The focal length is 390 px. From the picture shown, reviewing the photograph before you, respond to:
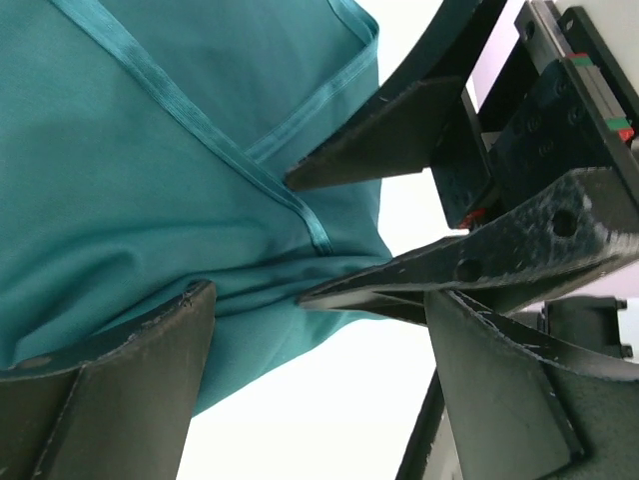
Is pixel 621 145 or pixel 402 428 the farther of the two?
pixel 402 428

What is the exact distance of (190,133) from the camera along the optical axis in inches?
6.19

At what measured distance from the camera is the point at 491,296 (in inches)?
5.76

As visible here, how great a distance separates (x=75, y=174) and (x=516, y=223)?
138 mm

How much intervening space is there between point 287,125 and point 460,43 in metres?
0.096

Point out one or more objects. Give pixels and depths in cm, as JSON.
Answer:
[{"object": "napkin", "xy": [121, 170], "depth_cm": 13.3}]

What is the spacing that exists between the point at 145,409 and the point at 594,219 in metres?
0.122

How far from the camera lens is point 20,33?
0.111 meters

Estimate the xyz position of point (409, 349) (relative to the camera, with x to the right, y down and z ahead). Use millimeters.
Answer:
(72, 88, 321)

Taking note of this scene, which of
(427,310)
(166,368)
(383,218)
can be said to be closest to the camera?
(166,368)

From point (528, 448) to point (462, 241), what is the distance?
74 mm

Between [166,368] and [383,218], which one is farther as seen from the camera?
[383,218]

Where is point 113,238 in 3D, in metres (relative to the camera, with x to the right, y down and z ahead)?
(-0.069, -0.002, 0.128)

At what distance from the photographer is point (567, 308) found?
1.383 feet

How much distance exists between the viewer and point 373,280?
163 millimetres

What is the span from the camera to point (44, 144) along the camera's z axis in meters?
0.114

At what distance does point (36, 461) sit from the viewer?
0.061 meters

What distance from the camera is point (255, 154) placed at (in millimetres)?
188
